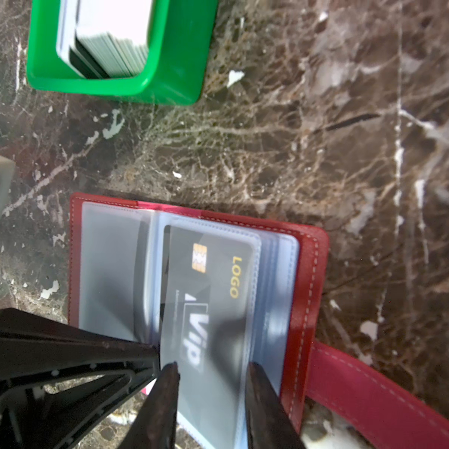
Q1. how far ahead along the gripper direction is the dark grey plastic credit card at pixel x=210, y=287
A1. The dark grey plastic credit card at pixel x=210, y=287: 2cm.

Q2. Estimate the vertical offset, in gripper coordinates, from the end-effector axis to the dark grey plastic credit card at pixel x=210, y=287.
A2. The up/down move of the end effector in its own frame that lines it up with the dark grey plastic credit card at pixel x=210, y=287 is 2cm up.

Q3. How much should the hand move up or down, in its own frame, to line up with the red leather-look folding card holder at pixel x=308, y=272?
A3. The up/down offset of the red leather-look folding card holder at pixel x=308, y=272 from the tool axis, in the gripper's own frame, is 3cm up.

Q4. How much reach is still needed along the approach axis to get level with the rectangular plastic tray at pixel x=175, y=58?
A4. I'd say 6cm.

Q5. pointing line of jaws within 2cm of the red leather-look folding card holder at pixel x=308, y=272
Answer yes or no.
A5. No

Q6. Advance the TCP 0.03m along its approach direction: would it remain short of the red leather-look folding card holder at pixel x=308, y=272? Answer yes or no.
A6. No

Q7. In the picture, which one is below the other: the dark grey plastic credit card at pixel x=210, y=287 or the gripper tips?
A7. In the picture, the gripper tips are below the dark grey plastic credit card at pixel x=210, y=287.

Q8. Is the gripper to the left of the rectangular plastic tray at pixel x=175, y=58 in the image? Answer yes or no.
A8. No

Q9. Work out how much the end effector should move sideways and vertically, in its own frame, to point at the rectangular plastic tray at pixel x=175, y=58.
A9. In the gripper's frame, pointing the fingers straight at the rectangular plastic tray at pixel x=175, y=58 calls for a shift of 1cm left and 10cm up.

